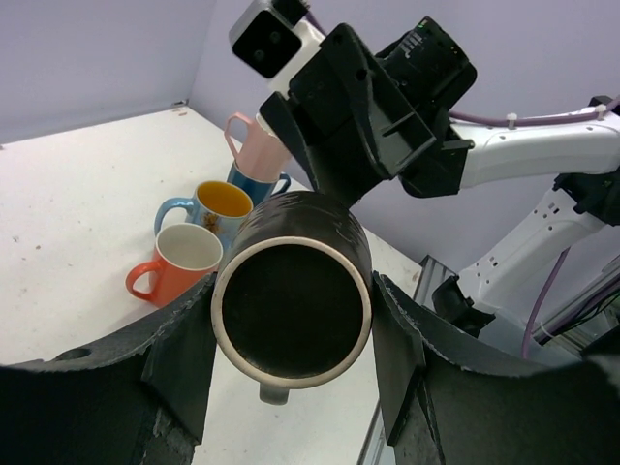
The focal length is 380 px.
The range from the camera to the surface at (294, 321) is 11.8 centimeters.
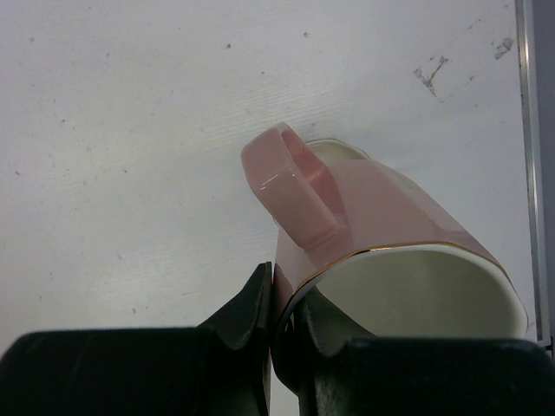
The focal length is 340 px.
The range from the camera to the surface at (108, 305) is 37.9 centimeters.
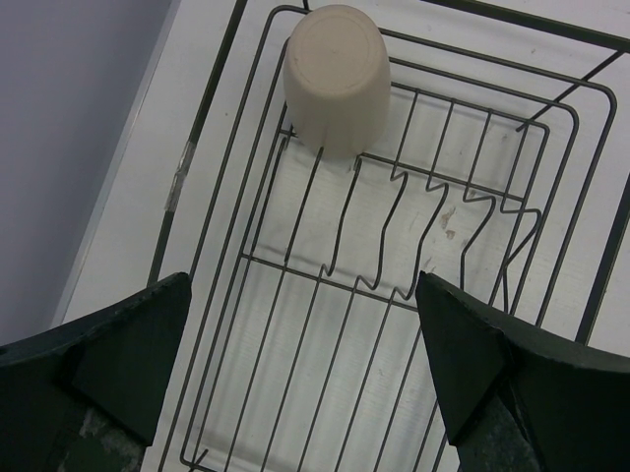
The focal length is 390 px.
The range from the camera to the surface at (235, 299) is 34.9 centimeters.
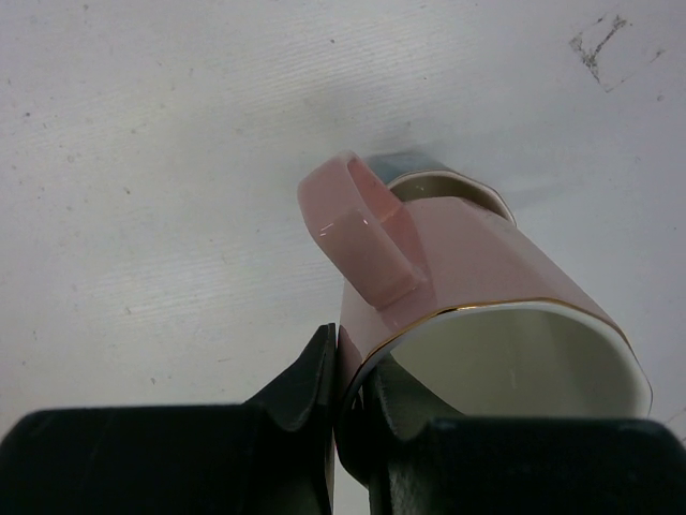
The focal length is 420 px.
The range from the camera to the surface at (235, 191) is 29.1 centimeters.
